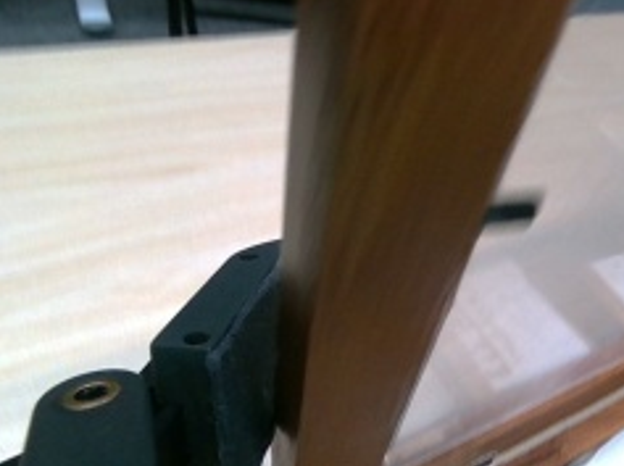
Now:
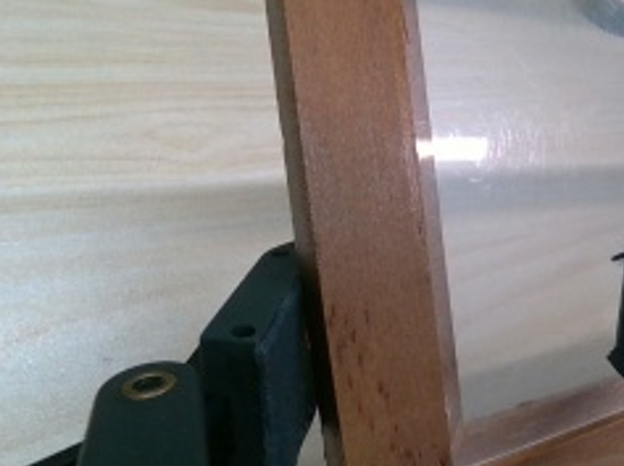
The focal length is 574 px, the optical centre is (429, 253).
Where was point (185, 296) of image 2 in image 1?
hidden
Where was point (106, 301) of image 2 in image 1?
hidden
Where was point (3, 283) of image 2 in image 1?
[24, 422]
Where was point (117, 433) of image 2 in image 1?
on the gripper
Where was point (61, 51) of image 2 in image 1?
[46, 242]
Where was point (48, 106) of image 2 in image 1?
[41, 285]
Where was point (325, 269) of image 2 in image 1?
moved
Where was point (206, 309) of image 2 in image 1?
hidden
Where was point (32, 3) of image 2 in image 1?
[21, 212]
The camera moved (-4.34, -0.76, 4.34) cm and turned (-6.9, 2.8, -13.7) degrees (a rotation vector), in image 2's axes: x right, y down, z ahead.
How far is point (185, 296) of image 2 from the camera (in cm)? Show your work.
Match in image 1: hidden, so can't triangulate
Depth by eye: about 14.4 cm
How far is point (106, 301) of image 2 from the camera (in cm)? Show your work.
Match in image 1: hidden, so can't triangulate
Depth by eye: about 13.6 cm
